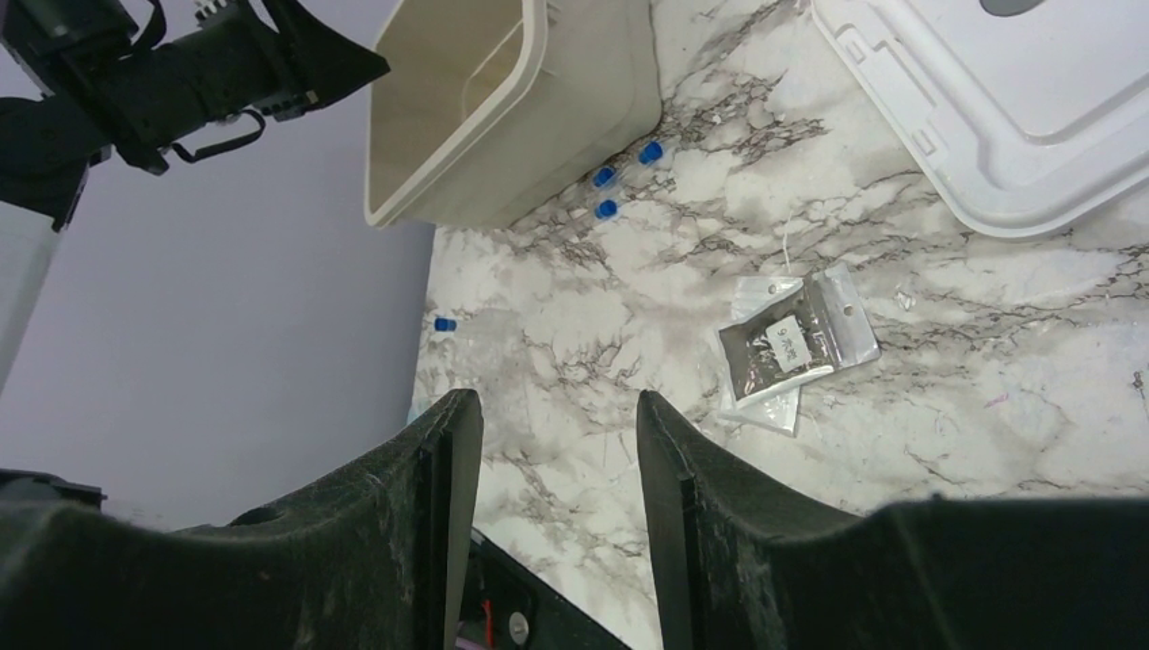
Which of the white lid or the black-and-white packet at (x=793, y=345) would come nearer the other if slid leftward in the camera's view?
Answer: The white lid.
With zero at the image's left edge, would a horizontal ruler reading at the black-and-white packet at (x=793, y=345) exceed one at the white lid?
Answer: No.
